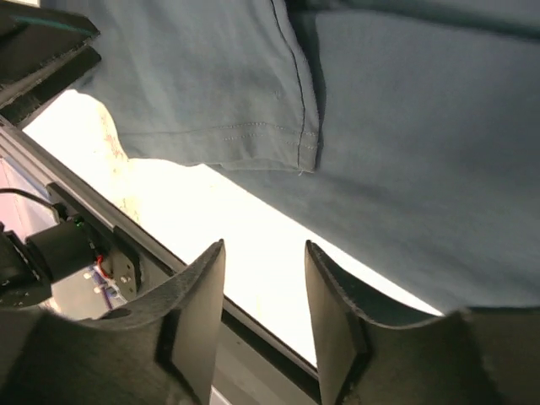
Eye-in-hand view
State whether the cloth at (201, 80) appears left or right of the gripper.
Left.
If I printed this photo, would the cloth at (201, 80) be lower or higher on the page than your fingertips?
Higher.
